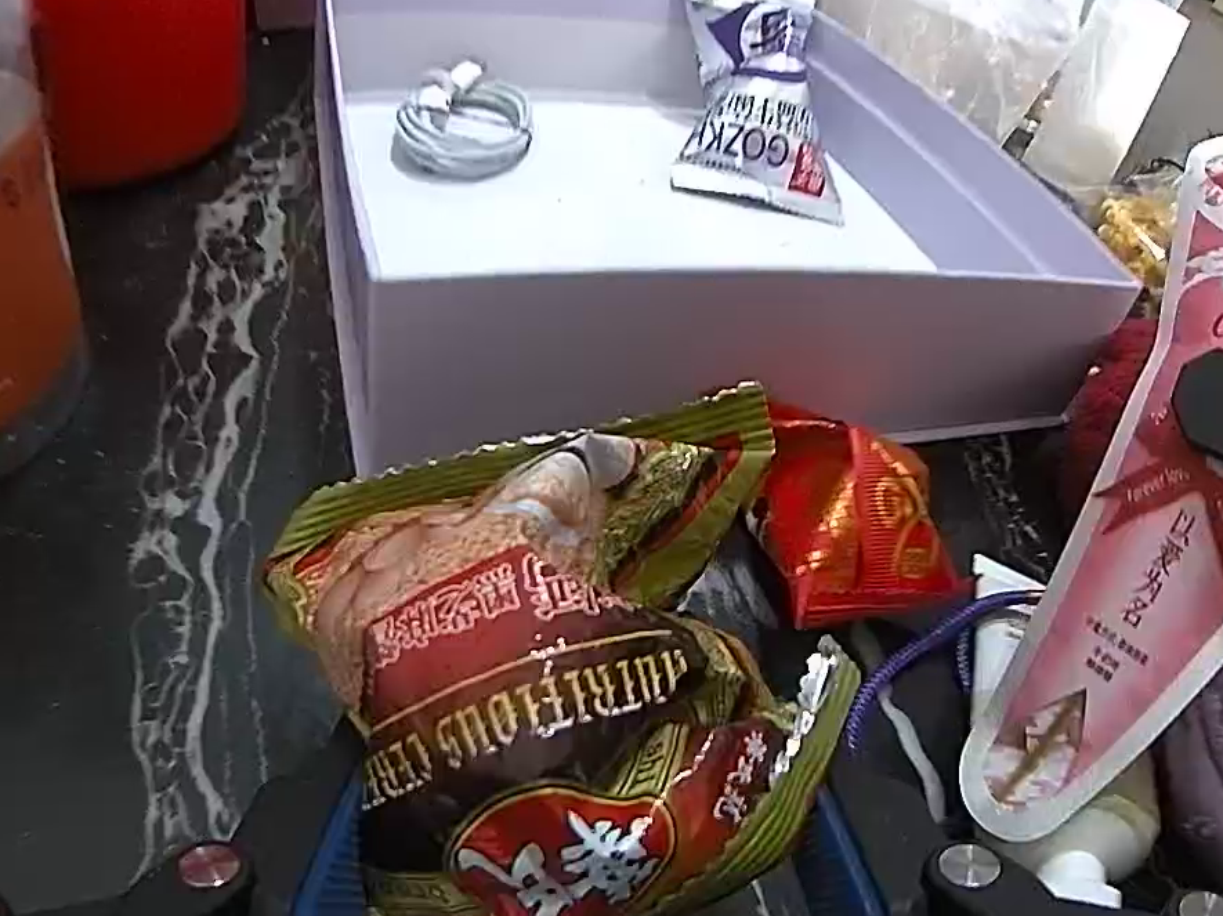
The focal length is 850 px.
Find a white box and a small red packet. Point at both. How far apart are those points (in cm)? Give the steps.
White box: pixel (564, 290), depth: about 15.6 cm
Small red packet: pixel (847, 527), depth: about 16.3 cm
Difference in the image plane: about 7.2 cm
Depth difference = 16.3 - 15.6 = 0.7 cm
Distance = sqrt(difference in the image plane^2 + depth difference^2) = sqrt(7.2^2 + 0.7^2) = 7.2 cm
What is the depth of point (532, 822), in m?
0.076
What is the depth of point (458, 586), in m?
0.089
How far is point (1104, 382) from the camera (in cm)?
20.5
